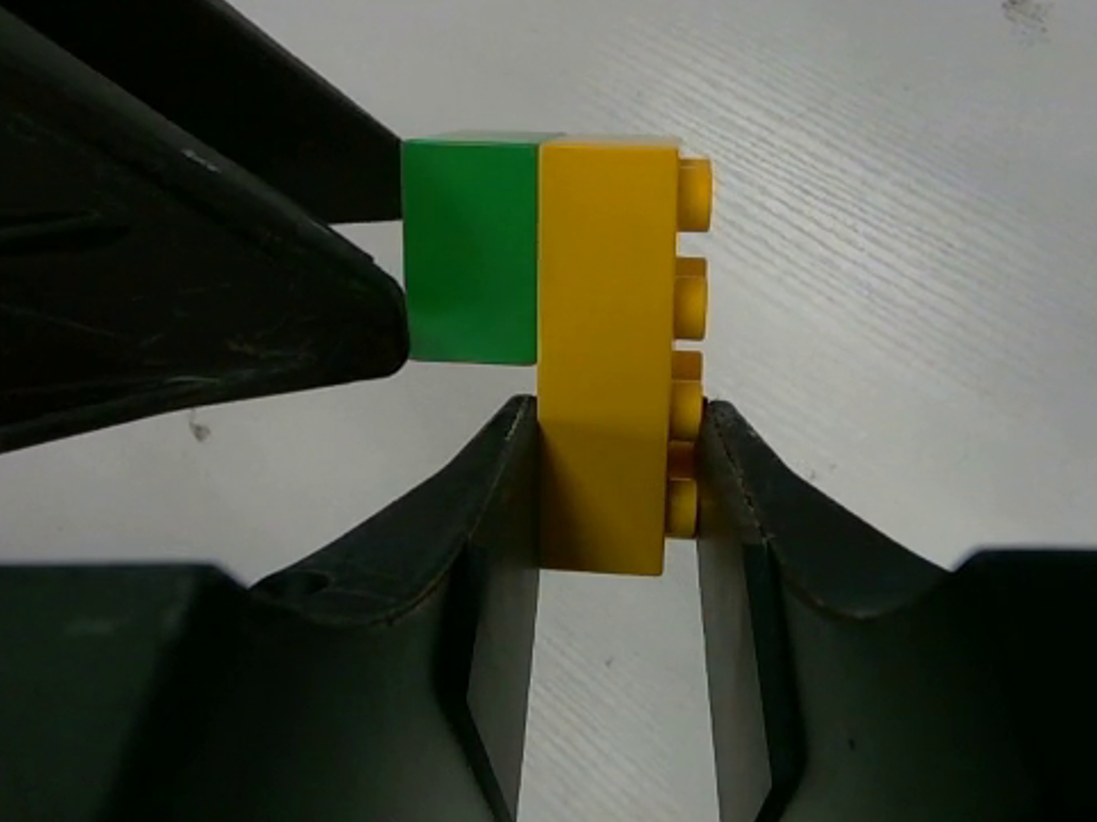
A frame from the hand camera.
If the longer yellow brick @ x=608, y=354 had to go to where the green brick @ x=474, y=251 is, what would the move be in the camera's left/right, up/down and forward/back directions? 19 millimeters left, 14 millimeters up, 0 millimeters back
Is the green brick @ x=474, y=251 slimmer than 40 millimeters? yep
